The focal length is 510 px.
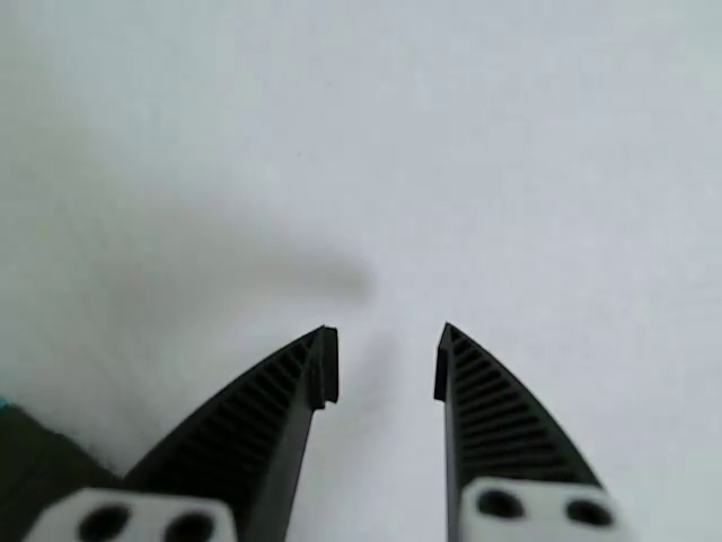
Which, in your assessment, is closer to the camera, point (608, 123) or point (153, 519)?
point (153, 519)

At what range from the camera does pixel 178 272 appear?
0.139 meters

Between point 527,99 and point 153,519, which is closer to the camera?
point 153,519

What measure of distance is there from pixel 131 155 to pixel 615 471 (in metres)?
0.173

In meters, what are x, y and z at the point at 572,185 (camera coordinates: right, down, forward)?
(0.056, -0.020, 0.129)

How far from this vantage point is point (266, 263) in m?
0.137

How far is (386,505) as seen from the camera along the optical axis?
17.3 centimetres

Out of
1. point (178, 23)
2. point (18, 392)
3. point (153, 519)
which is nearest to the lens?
point (153, 519)

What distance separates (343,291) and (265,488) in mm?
65

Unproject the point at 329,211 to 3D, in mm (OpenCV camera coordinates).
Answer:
(-5, -13, 131)

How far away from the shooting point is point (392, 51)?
0.380 feet

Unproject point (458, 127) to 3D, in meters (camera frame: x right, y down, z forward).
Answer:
(0.026, -0.033, 0.123)

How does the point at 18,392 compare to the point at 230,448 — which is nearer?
the point at 230,448

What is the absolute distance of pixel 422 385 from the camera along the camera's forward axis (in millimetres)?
153

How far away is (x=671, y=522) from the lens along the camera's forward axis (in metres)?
0.176

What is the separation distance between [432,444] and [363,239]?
0.072m

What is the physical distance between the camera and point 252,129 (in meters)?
0.123

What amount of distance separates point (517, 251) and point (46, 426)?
0.490ft

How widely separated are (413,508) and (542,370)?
0.215 feet

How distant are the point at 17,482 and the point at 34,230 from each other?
0.072 meters

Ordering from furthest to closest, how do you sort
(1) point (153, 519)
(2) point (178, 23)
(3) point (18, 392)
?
(3) point (18, 392), (2) point (178, 23), (1) point (153, 519)

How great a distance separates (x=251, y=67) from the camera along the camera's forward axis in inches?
4.63

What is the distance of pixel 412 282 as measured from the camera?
13.9cm
